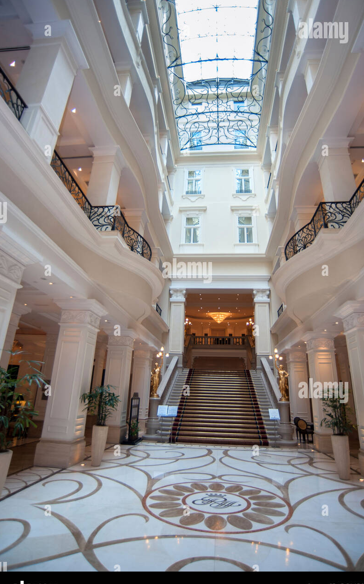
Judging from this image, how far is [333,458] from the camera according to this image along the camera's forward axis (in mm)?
7634

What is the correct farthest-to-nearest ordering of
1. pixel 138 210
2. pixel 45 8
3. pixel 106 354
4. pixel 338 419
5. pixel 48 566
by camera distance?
pixel 106 354 → pixel 138 210 → pixel 338 419 → pixel 45 8 → pixel 48 566

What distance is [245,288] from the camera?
54.4ft

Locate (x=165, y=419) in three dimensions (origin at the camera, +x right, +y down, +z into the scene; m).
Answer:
(-0.59, 4.45, 10.87)

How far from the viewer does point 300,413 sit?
38.8ft

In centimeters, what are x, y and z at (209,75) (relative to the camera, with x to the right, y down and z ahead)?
(131, -1030, 1471)

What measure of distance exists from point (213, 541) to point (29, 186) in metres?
4.94

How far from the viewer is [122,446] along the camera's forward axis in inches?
345

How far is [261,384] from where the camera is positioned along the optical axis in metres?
13.4

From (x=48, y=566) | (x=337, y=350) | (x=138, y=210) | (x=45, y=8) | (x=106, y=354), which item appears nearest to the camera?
(x=48, y=566)

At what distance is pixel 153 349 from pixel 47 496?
28.8 ft

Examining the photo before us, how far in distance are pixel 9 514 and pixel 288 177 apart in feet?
32.9

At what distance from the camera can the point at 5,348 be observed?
7.54m

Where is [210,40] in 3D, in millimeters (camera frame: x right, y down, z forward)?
(1219, -10751, 13242)

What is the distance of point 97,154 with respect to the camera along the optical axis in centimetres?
762

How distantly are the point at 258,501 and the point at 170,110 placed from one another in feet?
51.9

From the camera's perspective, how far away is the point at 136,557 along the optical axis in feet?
9.17

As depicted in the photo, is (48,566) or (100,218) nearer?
(48,566)

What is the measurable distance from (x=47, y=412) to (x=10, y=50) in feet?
23.9

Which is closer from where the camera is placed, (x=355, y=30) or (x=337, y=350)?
(x=355, y=30)

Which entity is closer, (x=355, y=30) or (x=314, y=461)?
(x=355, y=30)

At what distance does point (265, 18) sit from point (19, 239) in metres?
13.8

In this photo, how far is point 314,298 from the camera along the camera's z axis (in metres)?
7.12
